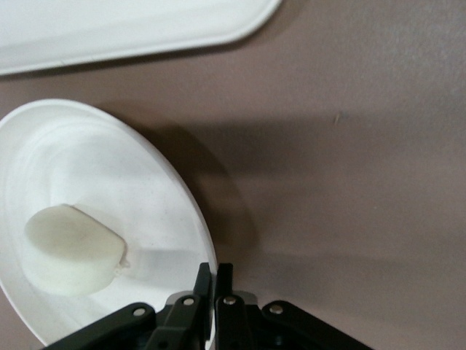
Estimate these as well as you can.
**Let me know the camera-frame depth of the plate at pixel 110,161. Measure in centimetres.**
Around 17.5 centimetres.

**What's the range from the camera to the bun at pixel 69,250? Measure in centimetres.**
Depth: 17.6 centimetres.

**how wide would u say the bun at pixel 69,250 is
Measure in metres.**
0.064 metres or so.

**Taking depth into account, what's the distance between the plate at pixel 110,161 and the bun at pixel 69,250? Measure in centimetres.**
Around 6.2 centimetres.

